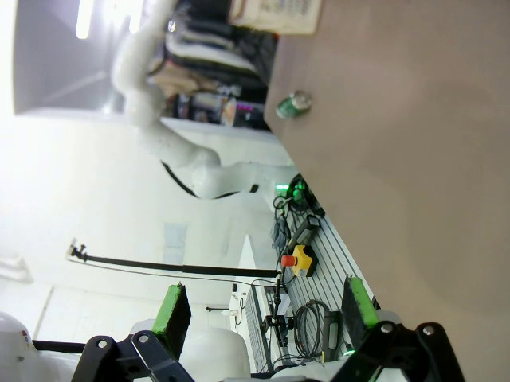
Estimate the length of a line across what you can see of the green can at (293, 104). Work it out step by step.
True size ≈ 5.6 cm
Opposite edges: (289, 95), (299, 114)
Size in the image = sqrt((299 - 289)^2 + (114 - 95)^2) = 21 px
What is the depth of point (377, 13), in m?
0.407
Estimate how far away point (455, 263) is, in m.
0.248
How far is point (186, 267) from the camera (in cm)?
89.8
